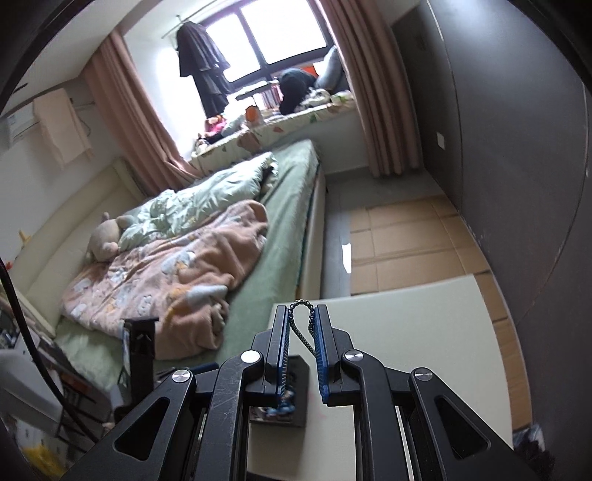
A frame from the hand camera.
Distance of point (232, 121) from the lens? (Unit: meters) 1.99
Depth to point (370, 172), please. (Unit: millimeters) 1680
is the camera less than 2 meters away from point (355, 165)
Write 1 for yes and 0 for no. 1
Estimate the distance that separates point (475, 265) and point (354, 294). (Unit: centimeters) 59
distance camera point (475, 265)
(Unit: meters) 0.81
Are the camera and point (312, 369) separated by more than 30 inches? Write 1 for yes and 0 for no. 0
